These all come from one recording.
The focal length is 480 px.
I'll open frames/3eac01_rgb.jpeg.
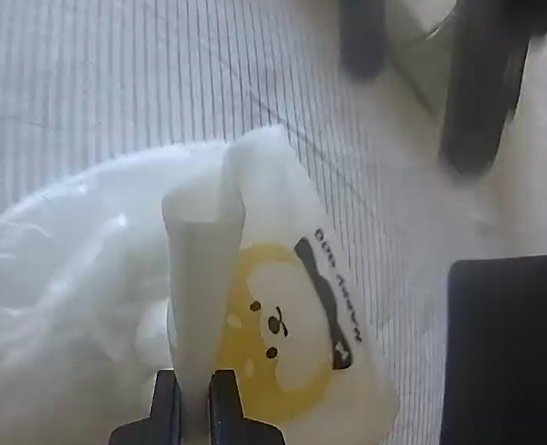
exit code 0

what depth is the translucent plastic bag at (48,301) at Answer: 12 centimeters
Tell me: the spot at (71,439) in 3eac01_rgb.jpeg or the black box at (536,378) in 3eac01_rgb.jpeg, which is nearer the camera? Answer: the spot at (71,439) in 3eac01_rgb.jpeg
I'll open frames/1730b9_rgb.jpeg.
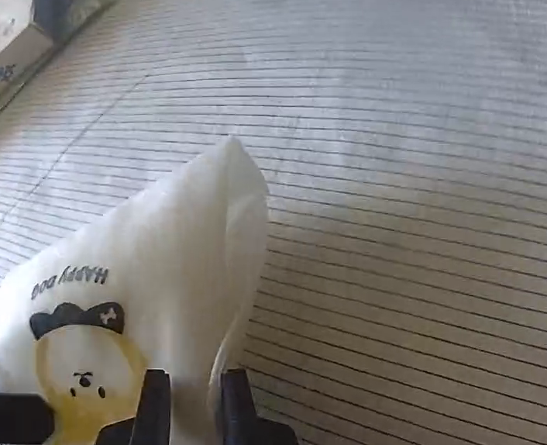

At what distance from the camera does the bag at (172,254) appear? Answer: 12 centimeters
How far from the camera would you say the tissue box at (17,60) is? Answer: 27 centimeters
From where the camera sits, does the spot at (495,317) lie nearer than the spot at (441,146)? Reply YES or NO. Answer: YES
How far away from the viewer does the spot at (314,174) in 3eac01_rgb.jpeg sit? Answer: 19 centimeters
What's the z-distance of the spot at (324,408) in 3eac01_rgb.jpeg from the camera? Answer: 13 centimeters
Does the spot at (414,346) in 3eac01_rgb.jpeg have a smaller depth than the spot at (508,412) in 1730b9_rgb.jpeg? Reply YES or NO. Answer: NO
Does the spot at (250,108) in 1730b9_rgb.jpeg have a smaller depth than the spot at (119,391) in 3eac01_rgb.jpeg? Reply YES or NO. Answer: NO
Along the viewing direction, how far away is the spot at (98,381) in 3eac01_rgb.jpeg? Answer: 12 centimeters
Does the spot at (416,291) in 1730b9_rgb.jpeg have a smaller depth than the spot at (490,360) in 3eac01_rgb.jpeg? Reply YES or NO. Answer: YES
